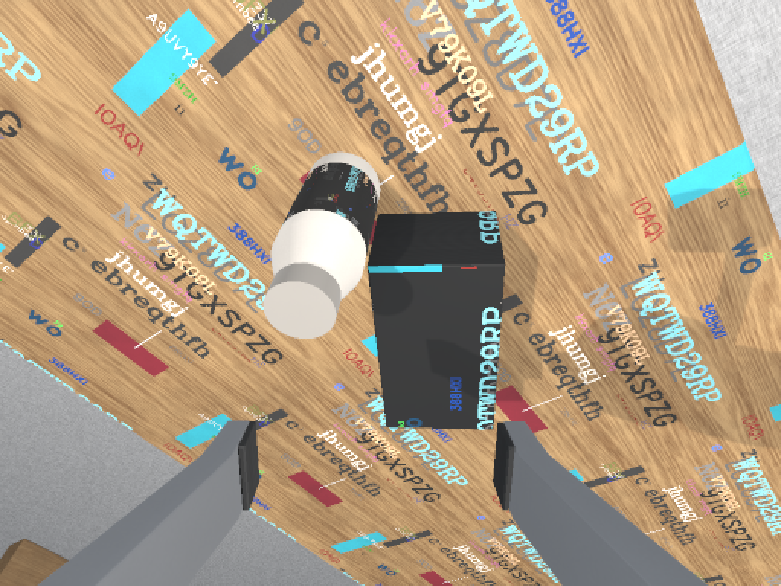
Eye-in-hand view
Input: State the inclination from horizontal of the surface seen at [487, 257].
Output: ~89°
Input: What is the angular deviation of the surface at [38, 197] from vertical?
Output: ~90°
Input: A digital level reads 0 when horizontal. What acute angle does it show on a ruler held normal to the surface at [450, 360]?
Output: ~90°
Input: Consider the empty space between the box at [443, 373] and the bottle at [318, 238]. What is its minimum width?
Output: ~0.004 meters
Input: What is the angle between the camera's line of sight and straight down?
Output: ~37°
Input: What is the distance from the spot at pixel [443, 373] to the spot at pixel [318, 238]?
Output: ~0.127 meters
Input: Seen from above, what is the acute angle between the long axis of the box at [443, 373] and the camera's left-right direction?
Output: ~86°
